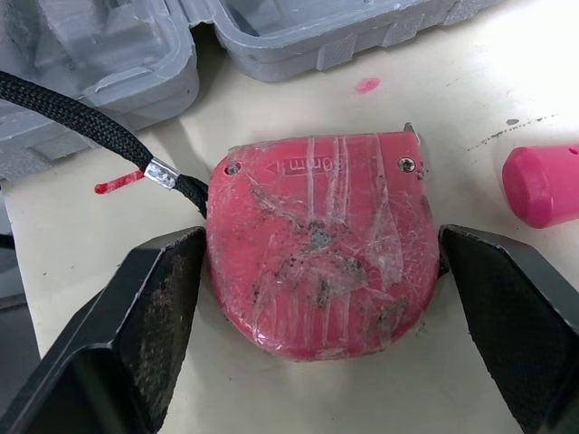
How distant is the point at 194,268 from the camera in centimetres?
9.2

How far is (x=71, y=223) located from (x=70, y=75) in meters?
0.05

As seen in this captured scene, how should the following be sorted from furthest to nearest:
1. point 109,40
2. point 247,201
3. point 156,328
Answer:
point 109,40, point 247,201, point 156,328

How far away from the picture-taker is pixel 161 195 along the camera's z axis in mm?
106

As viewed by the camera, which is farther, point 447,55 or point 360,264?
point 447,55

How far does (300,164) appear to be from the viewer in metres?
0.09

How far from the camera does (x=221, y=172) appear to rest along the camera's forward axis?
0.303 feet

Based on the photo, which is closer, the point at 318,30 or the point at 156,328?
the point at 156,328

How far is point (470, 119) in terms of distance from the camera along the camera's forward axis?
116 mm

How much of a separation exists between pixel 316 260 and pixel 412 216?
2.6 cm

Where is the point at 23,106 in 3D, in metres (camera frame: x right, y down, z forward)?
(-0.064, -0.028, 0.084)

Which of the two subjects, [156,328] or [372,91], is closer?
[156,328]

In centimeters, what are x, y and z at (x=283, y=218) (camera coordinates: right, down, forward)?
(-0.2, -0.1, 8.6)

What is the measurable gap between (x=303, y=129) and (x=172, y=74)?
42mm

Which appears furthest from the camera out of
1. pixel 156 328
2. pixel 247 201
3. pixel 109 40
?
pixel 109 40

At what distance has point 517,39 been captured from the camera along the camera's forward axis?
127 millimetres

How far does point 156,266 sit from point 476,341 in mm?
73

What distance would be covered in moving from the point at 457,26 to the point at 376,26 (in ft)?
0.14

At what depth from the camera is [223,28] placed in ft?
0.33

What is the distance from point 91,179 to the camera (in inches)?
4.26

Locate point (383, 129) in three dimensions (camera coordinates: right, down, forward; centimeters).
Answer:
(3.0, -3.0, 11.5)

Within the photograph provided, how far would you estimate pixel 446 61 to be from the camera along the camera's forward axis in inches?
4.88

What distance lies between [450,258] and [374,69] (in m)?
0.07
